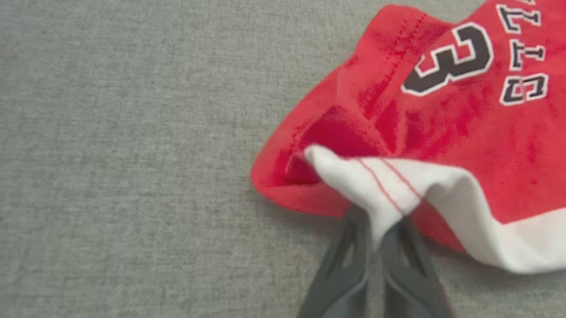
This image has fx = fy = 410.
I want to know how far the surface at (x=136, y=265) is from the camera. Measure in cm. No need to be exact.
11 cm.
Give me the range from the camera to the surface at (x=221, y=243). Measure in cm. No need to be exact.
12 cm.
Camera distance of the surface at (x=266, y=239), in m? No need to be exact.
0.12 m.
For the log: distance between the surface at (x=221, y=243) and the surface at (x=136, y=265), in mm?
21 mm.
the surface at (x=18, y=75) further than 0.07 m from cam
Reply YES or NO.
YES.
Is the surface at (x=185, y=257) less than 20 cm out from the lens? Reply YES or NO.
YES.
